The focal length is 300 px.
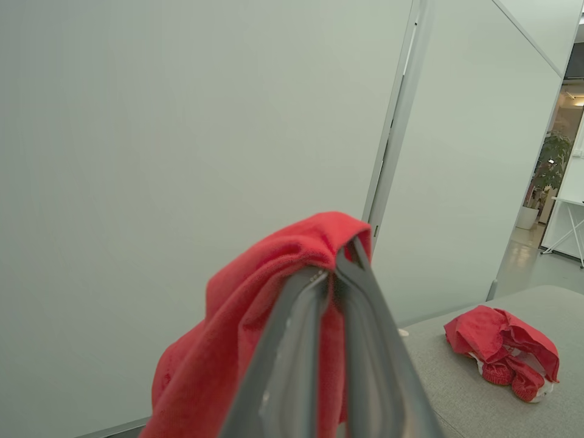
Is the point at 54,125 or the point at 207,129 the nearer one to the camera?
the point at 54,125

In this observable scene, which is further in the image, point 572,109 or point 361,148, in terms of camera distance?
point 572,109

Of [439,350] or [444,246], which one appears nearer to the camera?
[439,350]

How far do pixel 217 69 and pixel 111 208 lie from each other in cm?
27.7

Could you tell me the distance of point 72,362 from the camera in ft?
1.745

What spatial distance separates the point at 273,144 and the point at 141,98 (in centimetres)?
23.3

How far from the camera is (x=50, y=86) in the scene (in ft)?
1.303

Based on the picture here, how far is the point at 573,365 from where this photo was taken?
0.516 metres

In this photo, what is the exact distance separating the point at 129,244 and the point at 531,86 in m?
1.428

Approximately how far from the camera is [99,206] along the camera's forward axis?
47.7 cm

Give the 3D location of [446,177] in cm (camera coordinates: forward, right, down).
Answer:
(92.4, 50.6, -13.5)

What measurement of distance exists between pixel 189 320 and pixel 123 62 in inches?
18.35

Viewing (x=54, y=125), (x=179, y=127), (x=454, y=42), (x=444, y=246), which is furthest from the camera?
(x=444, y=246)

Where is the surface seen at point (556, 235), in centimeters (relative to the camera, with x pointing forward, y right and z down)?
(329.1, 324.4, 21.2)

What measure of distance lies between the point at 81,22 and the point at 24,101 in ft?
0.409

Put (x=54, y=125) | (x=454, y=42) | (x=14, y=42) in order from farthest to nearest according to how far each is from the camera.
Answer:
1. (x=454, y=42)
2. (x=54, y=125)
3. (x=14, y=42)

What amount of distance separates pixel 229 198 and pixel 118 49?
0.280 meters

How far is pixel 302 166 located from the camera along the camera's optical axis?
0.640 metres

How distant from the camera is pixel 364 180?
750 millimetres

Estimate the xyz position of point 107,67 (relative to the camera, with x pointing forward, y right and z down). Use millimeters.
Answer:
(418, -253, -208)

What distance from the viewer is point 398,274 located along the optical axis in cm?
95.0

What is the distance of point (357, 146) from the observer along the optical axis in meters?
0.703

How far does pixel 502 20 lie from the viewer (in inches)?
32.94
